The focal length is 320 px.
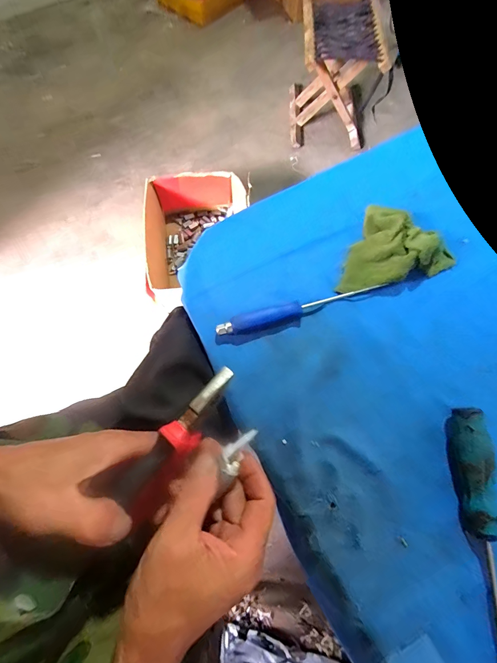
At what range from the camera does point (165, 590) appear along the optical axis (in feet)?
0.67

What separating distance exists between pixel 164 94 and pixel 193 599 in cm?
159.6

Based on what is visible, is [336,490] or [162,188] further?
[162,188]

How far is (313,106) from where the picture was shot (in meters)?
1.18

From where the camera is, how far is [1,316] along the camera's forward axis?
1.11 metres

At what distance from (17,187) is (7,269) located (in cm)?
39.3

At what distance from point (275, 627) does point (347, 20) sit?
1719mm

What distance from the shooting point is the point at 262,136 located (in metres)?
1.23

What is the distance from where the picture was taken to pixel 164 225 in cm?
106.4

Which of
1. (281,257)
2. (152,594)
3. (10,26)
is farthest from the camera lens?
(10,26)

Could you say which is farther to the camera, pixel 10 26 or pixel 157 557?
pixel 10 26

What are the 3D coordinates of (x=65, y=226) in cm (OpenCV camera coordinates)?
(-64.4, -37.1, 114.3)

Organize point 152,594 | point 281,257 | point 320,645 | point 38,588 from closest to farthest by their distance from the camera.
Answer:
point 152,594, point 38,588, point 281,257, point 320,645

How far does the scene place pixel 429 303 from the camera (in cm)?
35.7

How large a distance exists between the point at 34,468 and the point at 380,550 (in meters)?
0.28

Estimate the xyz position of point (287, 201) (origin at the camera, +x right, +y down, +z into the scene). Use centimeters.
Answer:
(4.9, -16.2, 39.4)

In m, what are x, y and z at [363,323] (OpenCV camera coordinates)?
(0.124, -0.009, 0.342)

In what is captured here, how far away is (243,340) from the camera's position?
339 millimetres

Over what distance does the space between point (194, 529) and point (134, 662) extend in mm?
75

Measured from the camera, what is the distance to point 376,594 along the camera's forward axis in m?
0.27

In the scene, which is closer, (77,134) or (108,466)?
(108,466)

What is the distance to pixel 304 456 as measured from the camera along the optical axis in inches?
12.01

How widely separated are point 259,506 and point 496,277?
367 mm
